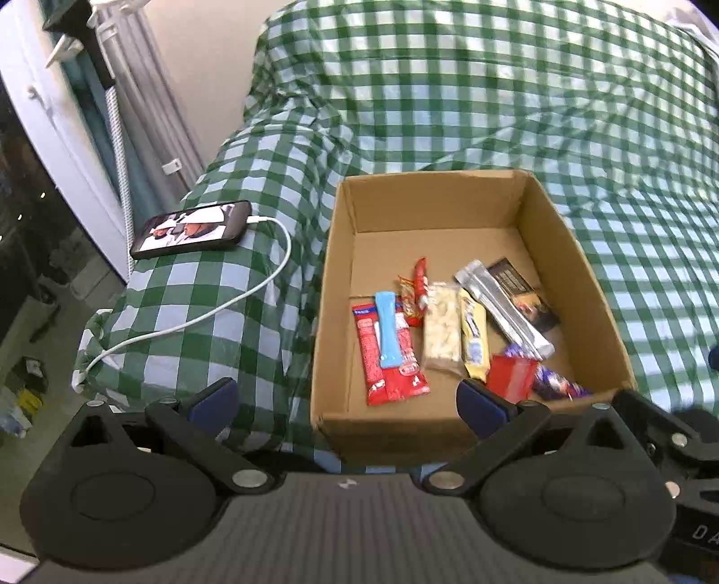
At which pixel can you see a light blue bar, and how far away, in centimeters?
(388, 330), 37.1 centimeters

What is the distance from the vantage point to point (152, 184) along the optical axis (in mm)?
706

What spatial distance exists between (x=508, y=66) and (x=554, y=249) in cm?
43.9

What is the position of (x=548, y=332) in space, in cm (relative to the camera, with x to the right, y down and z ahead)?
(23.6, 3.8, 34.6)

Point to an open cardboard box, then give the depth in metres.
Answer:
[435,202], 0.452 metres

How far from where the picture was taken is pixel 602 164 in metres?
0.513

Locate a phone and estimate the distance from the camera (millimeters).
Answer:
(193,228), 352 millimeters

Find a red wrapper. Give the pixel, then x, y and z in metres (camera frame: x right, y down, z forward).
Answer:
[391,377], at (0.043, 0.079, 0.337)

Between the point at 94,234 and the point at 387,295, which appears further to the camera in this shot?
the point at 94,234

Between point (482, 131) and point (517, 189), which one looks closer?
point (517, 189)

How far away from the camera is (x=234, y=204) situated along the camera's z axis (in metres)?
0.374

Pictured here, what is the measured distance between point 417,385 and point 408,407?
0.078ft

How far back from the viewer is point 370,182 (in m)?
0.436

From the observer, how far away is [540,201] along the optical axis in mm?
372

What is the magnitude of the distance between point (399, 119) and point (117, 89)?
2.016ft

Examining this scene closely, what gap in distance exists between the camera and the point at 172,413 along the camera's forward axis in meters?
0.084

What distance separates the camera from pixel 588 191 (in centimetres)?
50.9

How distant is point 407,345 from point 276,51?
0.636 m

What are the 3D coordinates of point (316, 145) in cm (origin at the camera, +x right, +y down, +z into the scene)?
(-6.2, -28.3, 56.5)

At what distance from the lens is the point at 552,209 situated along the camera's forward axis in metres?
0.345

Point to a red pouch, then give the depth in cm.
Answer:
[512,374], 29.7 cm

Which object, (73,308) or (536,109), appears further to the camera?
(73,308)
